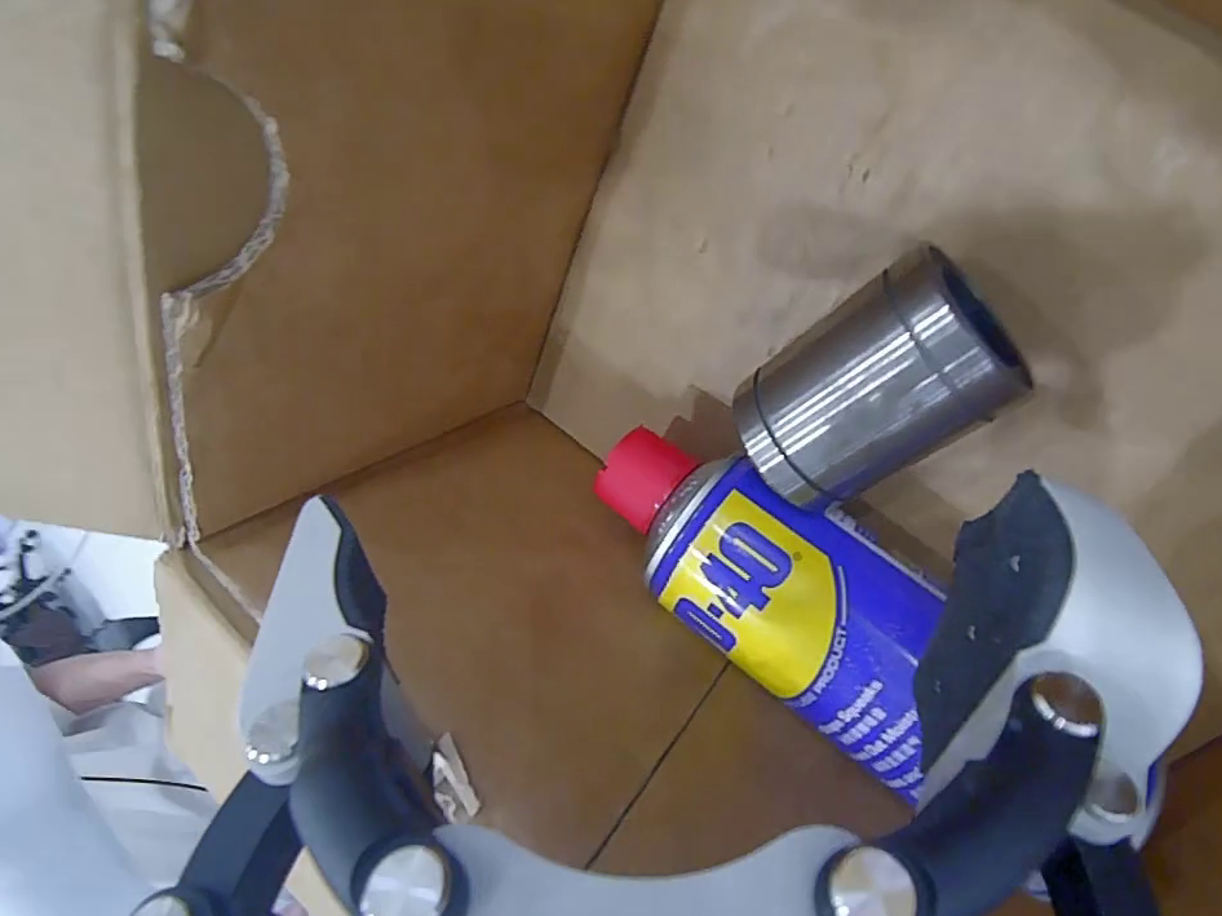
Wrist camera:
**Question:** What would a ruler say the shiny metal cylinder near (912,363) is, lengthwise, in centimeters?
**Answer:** around 8.1 cm

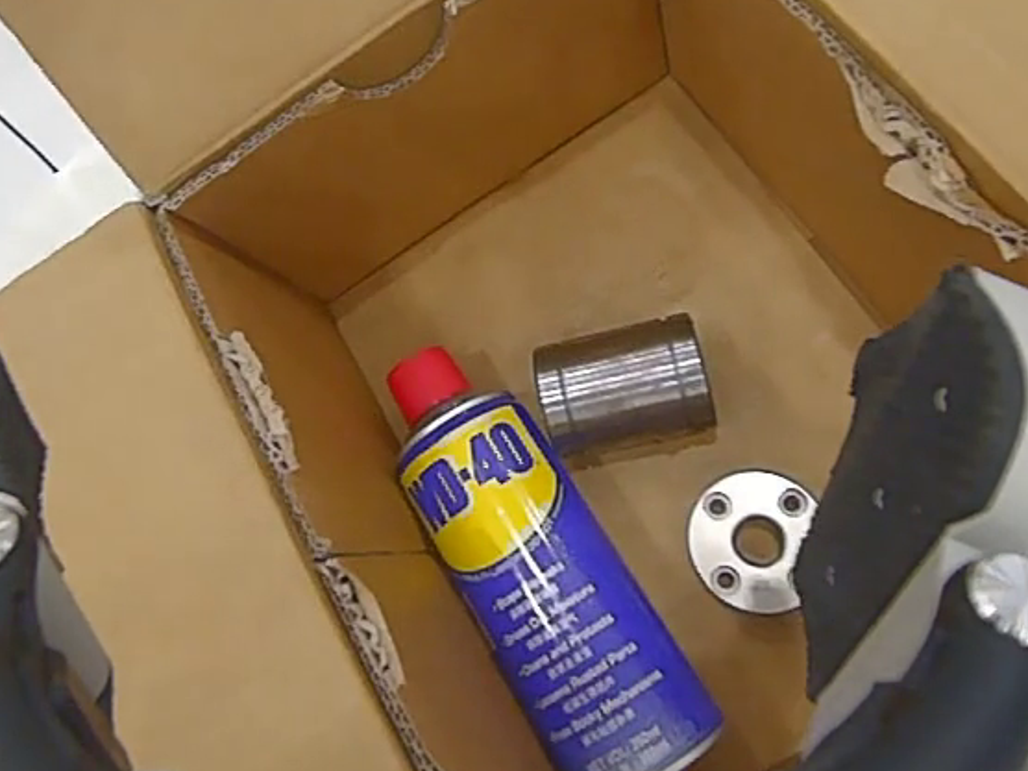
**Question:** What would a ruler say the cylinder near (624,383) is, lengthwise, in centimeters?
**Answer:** around 7.2 cm

